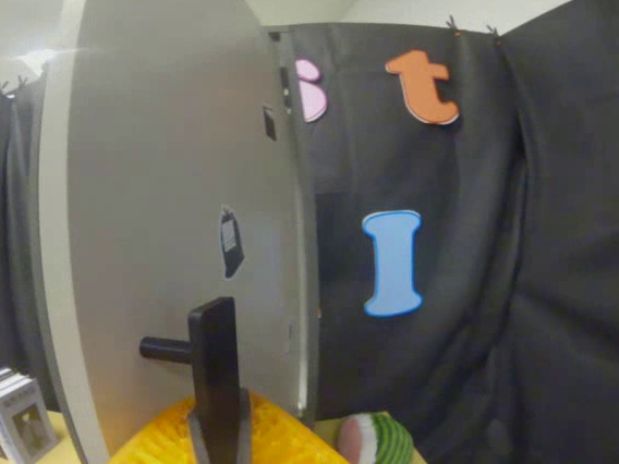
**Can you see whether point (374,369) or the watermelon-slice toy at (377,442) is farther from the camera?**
Point (374,369).

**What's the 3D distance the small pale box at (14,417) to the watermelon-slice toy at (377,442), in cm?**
82cm.

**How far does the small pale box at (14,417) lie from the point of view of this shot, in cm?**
47cm.

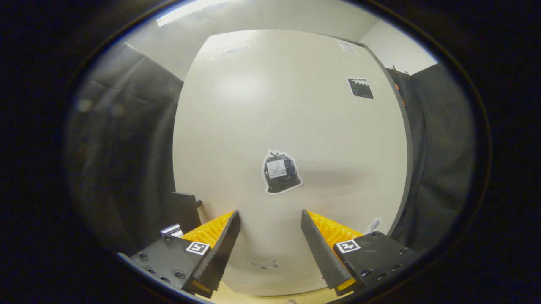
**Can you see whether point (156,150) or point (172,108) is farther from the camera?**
Point (172,108).

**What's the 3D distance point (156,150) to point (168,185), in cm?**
25cm.

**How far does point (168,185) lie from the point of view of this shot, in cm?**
63cm.

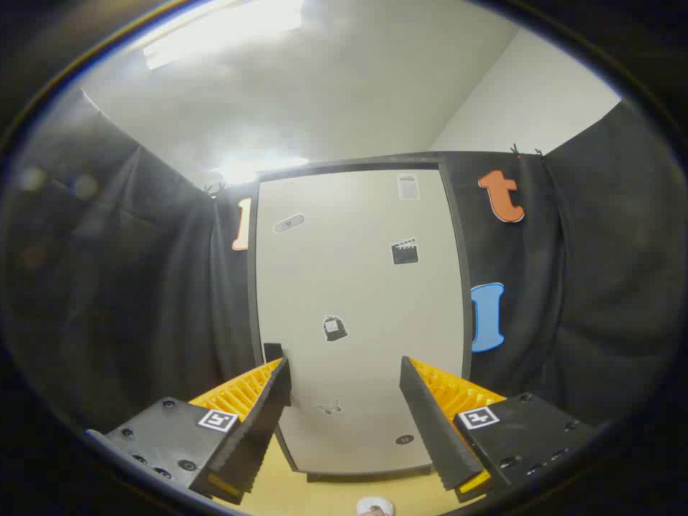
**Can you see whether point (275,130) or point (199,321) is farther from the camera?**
Point (275,130).

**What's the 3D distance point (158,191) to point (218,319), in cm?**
75cm.

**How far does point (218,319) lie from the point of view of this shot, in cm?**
99cm.

